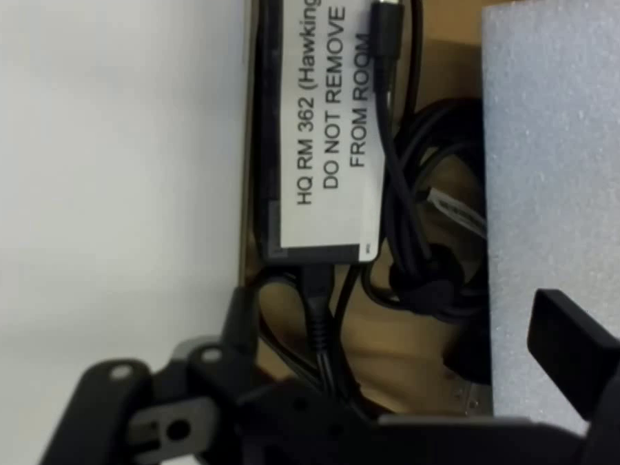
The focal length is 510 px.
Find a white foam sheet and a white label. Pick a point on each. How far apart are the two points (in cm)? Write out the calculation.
White foam sheet: at (611, 69), depth ≈ 17.5 cm
White label: at (329, 133), depth ≈ 18.8 cm
Offset across the image ≈ 9.8 cm
Depth offset = 18.8 − 17.5 = 1.3 cm
Distance = √(offset across the image² + depth offset²) = √(9.8² + 1.3²) = 9.9 cm
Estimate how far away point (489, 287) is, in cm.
20.8
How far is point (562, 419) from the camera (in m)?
0.21
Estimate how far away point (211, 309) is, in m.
0.24
